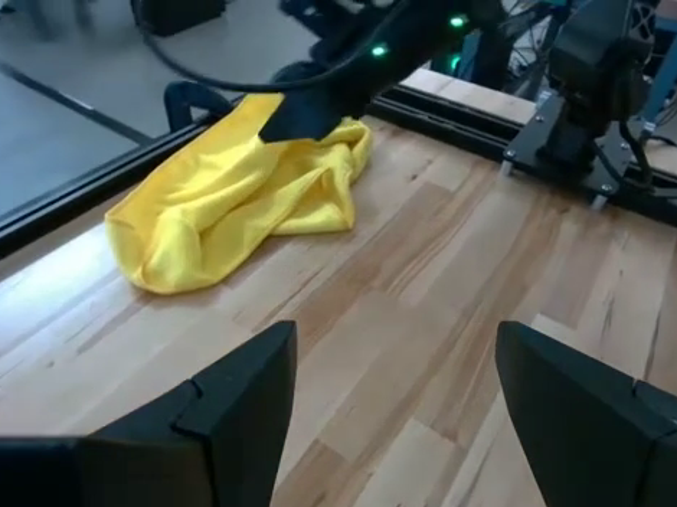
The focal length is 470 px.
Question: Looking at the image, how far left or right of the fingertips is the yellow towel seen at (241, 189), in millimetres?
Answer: left: 128

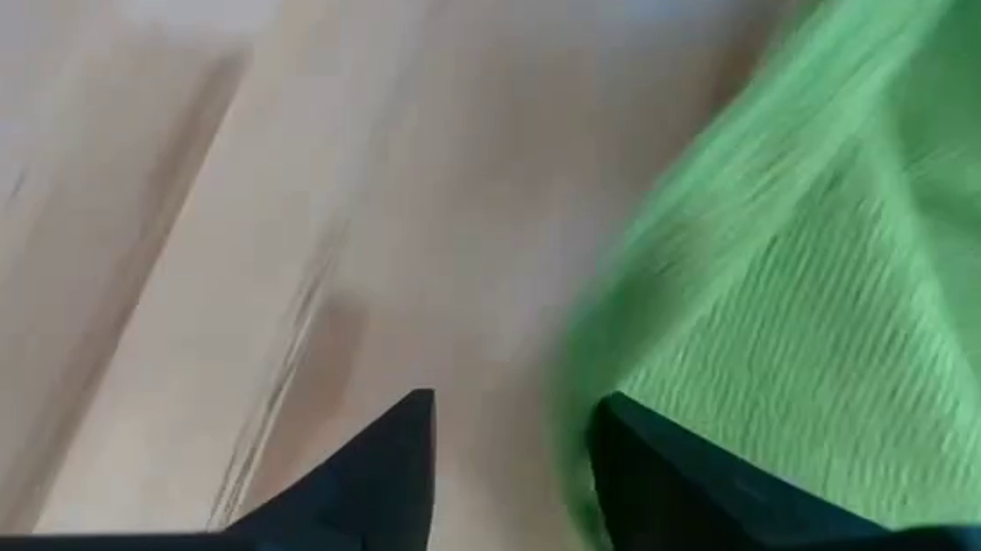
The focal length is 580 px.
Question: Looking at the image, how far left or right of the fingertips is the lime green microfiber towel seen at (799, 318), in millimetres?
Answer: right: 68

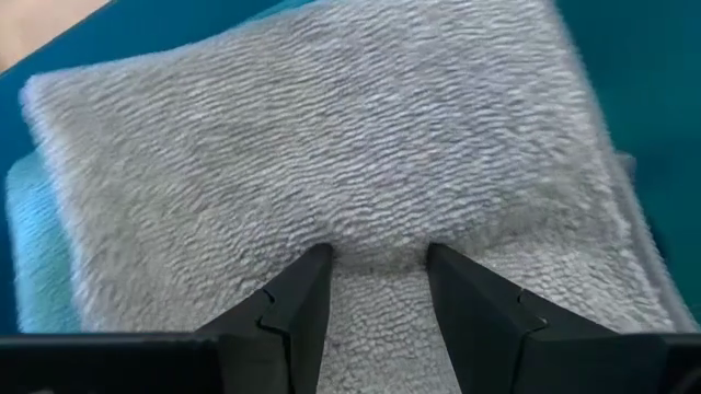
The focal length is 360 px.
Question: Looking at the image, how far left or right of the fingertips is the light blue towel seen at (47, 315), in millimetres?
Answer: left: 112

